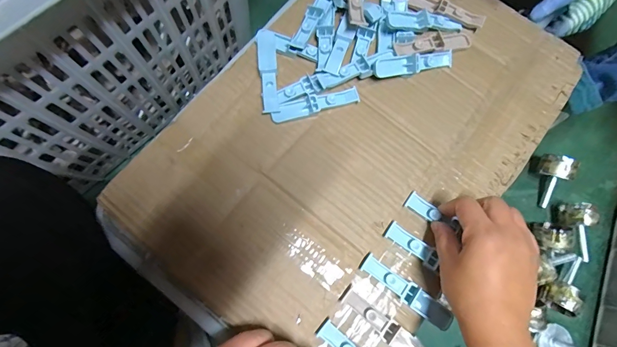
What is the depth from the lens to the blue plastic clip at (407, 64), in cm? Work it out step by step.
Edge pixels: (372, 70), (452, 58)
Actual span across the view ~ 9.2 cm
Apparent span = sqrt((452 - 372)**2 + (70 - 58)**2) = 81 px
Focal length ~ 320 px
Distance from the camera = focal length * actual span / apparent span = 320 * 9.2 / 81 = 36.3 cm
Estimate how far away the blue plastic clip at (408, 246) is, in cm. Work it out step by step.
Edge pixels: (386, 228), (438, 264)
Actual span across the view ~ 6.5 cm
Apparent span = sqrt((438 - 386)**2 + (264 - 228)**2) = 63 px
Distance from the camera = focal length * actual span / apparent span = 320 * 6.5 / 63 = 33.0 cm
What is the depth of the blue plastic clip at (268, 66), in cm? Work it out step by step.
Edge pixels: (265, 29), (268, 113)
Actual span across the view ~ 9.6 cm
Apparent span = sqrt((268 - 265)**2 + (113 - 29)**2) = 84 px
Distance from the camera = focal length * actual span / apparent span = 320 * 9.6 / 84 = 36.6 cm
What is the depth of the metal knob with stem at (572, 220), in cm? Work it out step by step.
Edge pixels: (585, 202), (585, 262)
Actual span across the view ~ 11.5 cm
Apparent span = 262 - 202 = 60 px
Distance from the camera = focal length * actual span / apparent span = 320 * 11.5 / 60 = 61.3 cm
